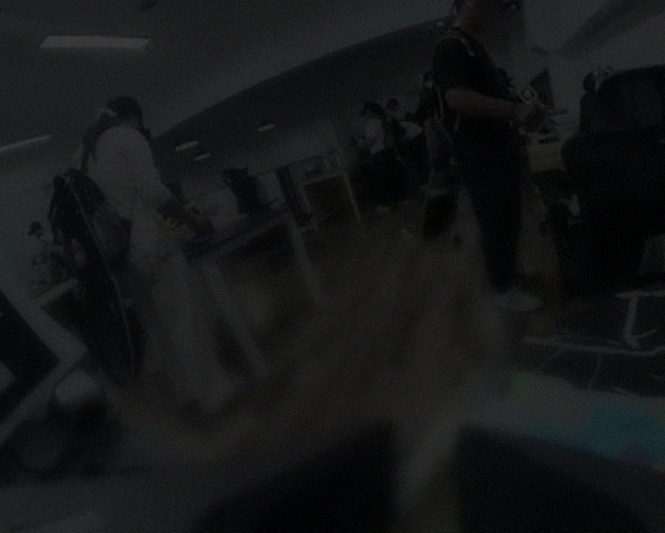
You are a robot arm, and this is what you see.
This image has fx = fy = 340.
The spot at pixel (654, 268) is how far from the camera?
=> about 73cm
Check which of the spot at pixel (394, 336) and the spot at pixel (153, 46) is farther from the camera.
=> the spot at pixel (153, 46)
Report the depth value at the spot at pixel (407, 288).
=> about 222cm
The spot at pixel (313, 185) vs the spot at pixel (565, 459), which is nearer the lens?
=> the spot at pixel (565, 459)
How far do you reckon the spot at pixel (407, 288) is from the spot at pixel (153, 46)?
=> about 488cm
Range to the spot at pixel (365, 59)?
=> about 415cm
